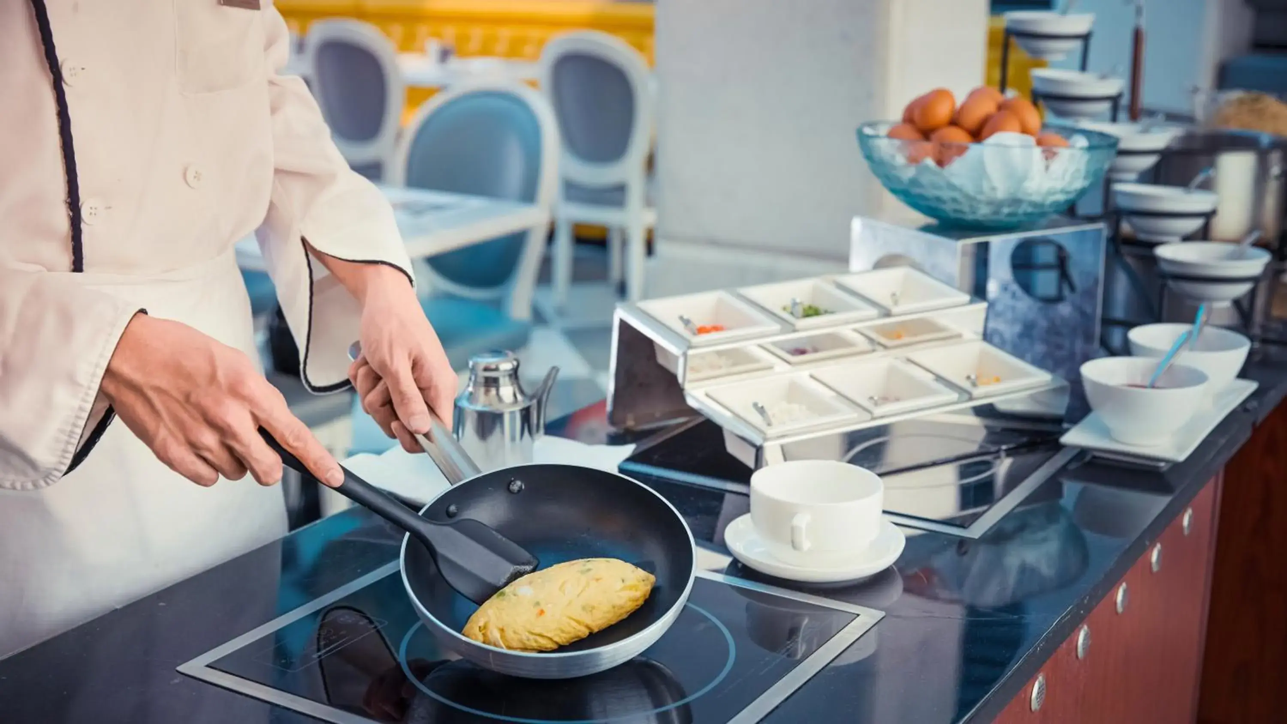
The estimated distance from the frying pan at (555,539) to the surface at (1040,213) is 2.6 feet.
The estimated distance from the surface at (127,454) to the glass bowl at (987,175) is 3.0 feet.
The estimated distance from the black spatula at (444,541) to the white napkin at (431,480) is 1.0 feet.
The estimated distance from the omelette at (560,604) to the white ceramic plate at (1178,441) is 2.5 feet.
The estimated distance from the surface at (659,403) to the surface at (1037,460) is 1.2 feet.
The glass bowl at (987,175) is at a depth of 7.0 feet.
